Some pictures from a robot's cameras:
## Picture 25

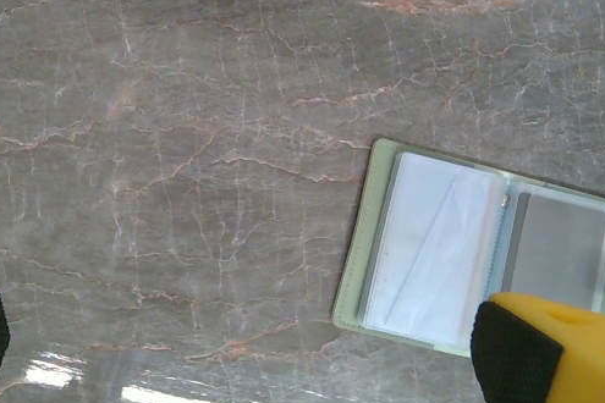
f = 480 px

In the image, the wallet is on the right.
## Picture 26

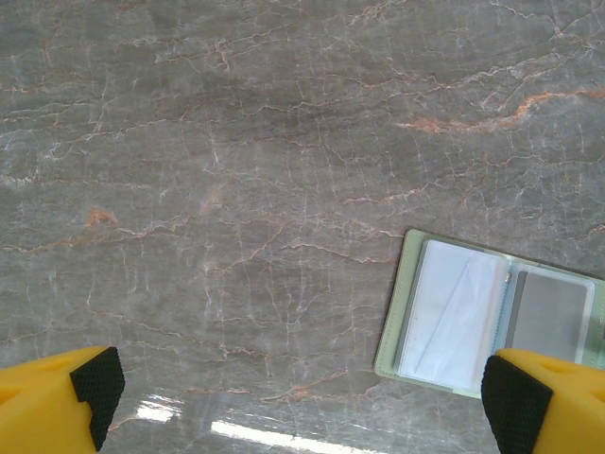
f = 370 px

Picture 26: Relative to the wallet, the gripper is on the left.
